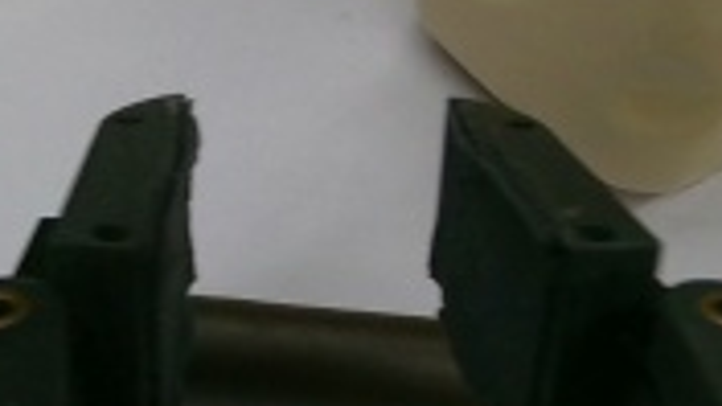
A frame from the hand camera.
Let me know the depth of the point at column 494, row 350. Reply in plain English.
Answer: The scene depth at the point at column 494, row 350 is 94 mm.
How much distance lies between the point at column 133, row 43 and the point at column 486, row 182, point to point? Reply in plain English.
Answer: distance from the point at column 133, row 43 to the point at column 486, row 182 is roughly 140 mm
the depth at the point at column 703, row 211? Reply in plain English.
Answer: The scene depth at the point at column 703, row 211 is 190 mm.
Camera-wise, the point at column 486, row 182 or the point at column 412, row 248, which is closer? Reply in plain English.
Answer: Of the point at column 486, row 182 and the point at column 412, row 248, the shallower in depth is the point at column 486, row 182.
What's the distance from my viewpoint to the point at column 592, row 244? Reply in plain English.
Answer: Along the camera's viewing axis, the point at column 592, row 244 is 82 mm out.
